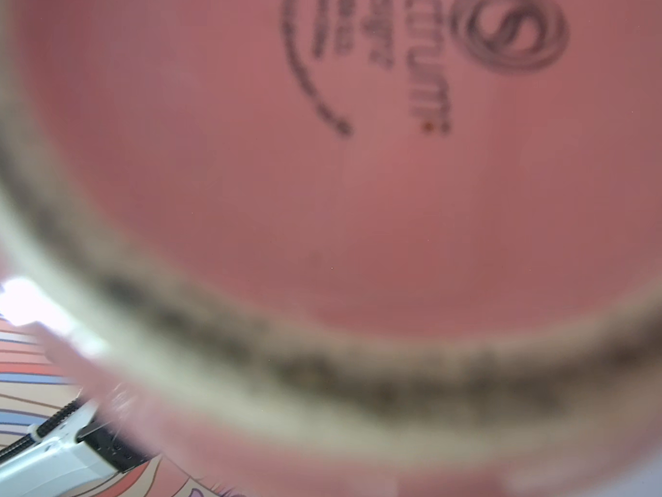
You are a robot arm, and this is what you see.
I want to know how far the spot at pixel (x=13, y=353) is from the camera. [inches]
Looks like 25.2 inches.

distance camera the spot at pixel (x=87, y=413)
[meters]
About 0.344 meters.

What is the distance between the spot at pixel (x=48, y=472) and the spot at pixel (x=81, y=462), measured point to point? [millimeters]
~33 millimeters

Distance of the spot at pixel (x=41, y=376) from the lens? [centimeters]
It's 65.5 centimeters away.

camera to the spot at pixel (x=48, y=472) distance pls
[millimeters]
Its depth is about 322 millimeters.

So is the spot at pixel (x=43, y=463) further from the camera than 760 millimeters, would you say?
nope

